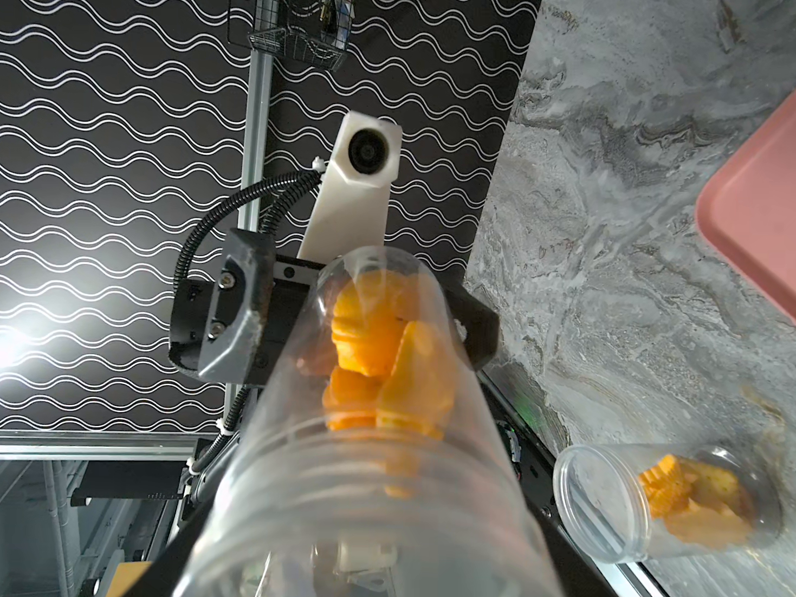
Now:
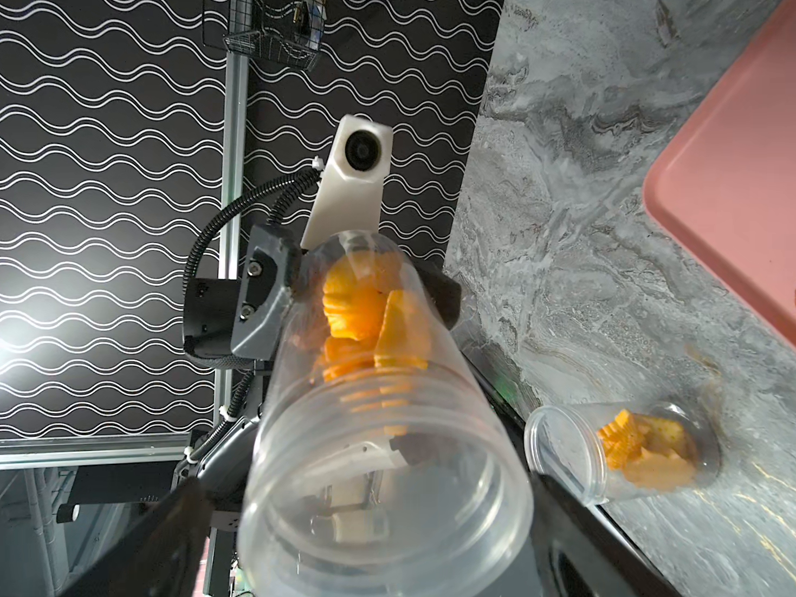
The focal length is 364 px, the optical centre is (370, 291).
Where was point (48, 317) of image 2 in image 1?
[65, 311]
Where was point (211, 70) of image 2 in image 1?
[234, 68]
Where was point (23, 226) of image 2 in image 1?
[44, 220]
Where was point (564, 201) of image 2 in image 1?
[601, 216]
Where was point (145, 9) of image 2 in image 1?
[171, 5]
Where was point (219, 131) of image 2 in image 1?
[240, 130]
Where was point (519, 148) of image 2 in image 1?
[553, 158]
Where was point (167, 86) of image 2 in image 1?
[190, 84]
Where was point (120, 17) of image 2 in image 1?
[146, 12]
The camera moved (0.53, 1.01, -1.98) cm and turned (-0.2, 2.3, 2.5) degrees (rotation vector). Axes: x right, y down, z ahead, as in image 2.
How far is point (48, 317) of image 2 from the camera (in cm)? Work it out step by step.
In image 1: (65, 311)
Lens distortion: small
Corrected for the turn = (65, 311) rotated by (0.2, -2.3, -2.5) degrees = (41, 324)
Parallax in x = 41 - 48 = -7 px, too small to triangulate
Depth by eye ≈ 58.6 cm
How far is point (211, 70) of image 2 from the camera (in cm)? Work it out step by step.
In image 1: (234, 68)
Lens distortion: small, but non-square pixels can throw off triangulation
Depth by eye ≈ 53.8 cm
